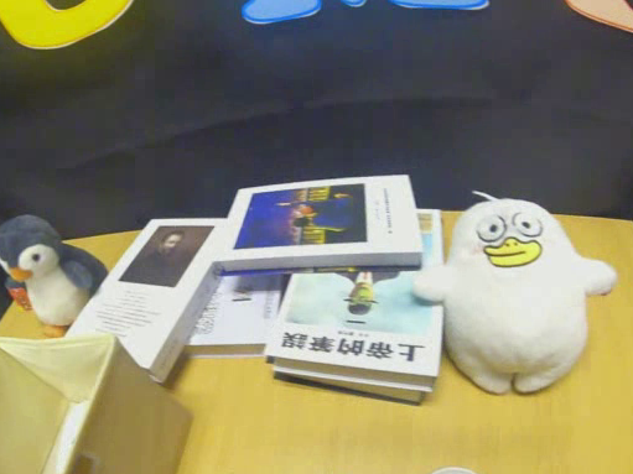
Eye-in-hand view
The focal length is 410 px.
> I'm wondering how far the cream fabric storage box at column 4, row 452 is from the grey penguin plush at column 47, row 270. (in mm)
The distance is about 298mm.
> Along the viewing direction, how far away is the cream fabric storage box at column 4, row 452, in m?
About 0.305m.
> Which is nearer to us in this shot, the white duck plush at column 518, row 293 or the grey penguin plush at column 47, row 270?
The white duck plush is closer.
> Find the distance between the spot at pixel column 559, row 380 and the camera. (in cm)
36.9cm.
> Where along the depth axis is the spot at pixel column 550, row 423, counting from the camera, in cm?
It's 33.0cm away.
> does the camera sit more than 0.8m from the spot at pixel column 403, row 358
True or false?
False
